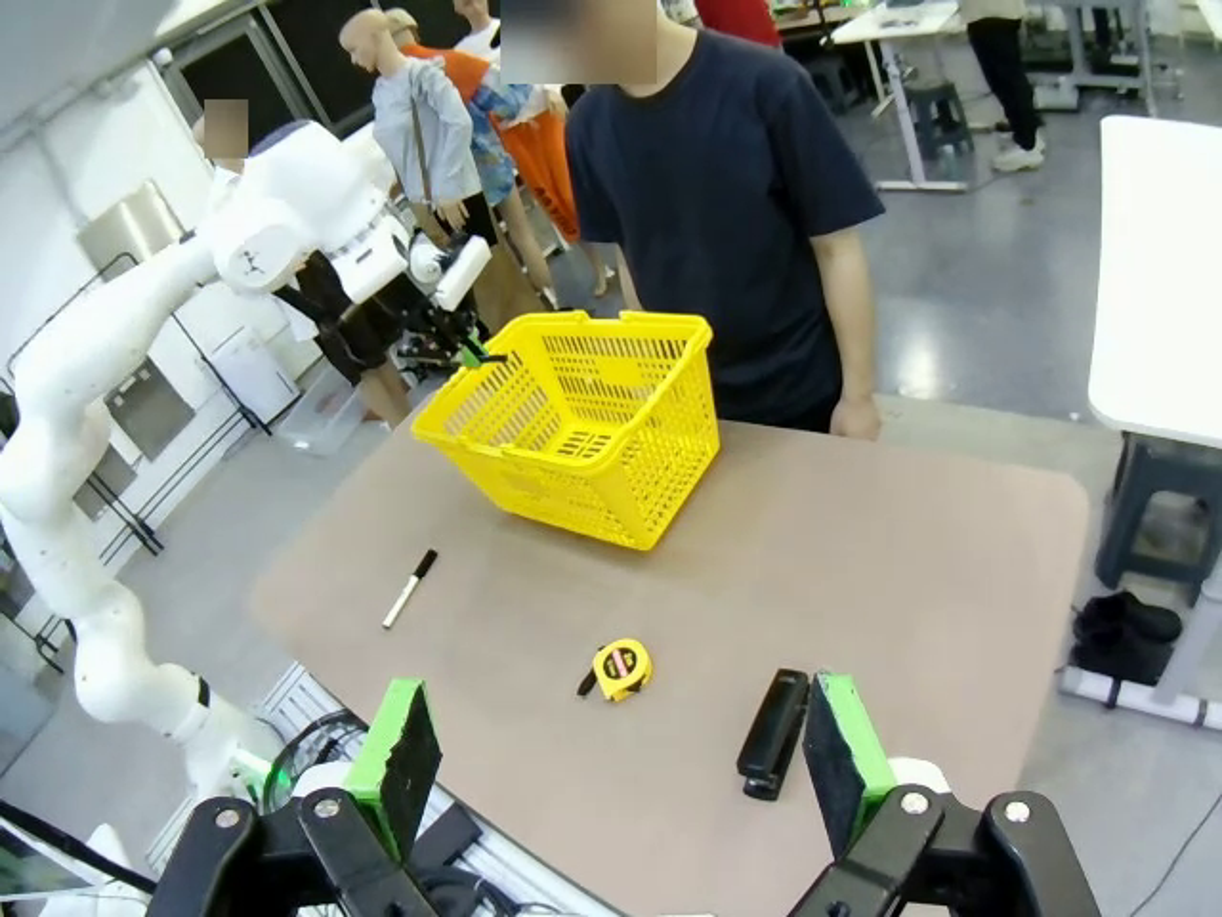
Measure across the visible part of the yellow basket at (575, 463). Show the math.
Actual size ≈ 27.8 cm
Opposite edges: (540, 521), (600, 320)
Size in pixels = √((600 - 540)² + (521 - 320)²) = 210 px
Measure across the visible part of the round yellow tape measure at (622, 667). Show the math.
Actual size ≈ 6.9 cm
Opposite edges: (606, 698), (636, 641)
Size in pixels = √((636 - 606)² + (698 - 641)²) = 64 px
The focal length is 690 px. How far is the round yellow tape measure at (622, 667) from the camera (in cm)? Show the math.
Depth = focal length × actual size / size in pixels = 690 × 6.9 / 64 = 74.4 cm
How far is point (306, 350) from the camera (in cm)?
403.2
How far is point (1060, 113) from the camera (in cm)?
324.8
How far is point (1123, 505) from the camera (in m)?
1.25
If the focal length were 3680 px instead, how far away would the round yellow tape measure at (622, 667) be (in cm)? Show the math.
Depth = focal length × actual size / size in pixels = 3680 × 6.9 / 64 = 396.8 cm
